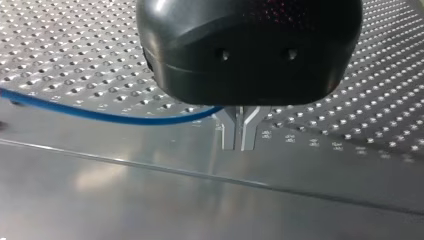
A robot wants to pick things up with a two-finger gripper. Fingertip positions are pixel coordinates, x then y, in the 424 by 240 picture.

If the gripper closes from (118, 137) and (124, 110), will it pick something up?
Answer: Yes

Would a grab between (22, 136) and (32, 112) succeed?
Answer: No

